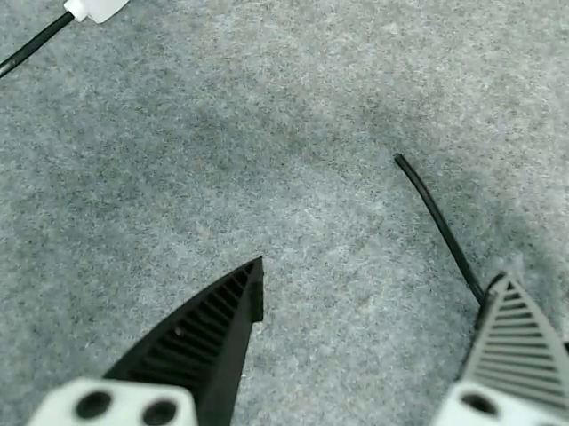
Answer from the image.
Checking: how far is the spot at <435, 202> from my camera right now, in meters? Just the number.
0.223

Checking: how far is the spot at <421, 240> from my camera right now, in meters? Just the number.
0.218

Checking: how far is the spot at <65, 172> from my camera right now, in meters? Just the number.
0.213

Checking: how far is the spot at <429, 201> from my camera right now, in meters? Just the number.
0.223

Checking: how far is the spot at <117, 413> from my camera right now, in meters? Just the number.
0.070

